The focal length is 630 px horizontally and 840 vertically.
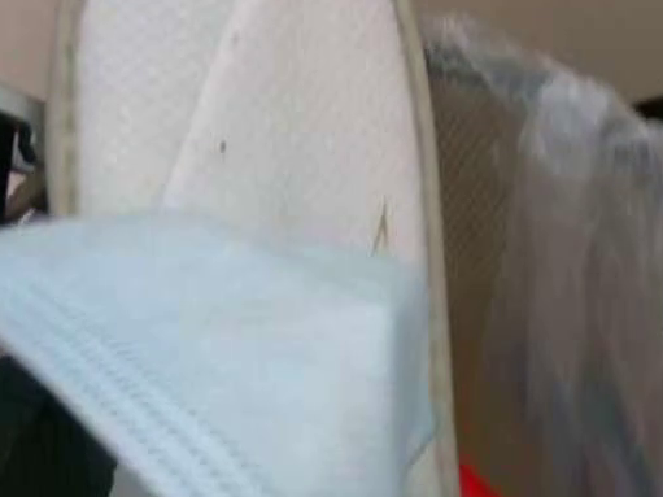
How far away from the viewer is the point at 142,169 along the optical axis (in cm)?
15.4

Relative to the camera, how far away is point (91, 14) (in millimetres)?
156

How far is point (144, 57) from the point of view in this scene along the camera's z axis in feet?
0.51

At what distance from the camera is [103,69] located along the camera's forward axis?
0.15m
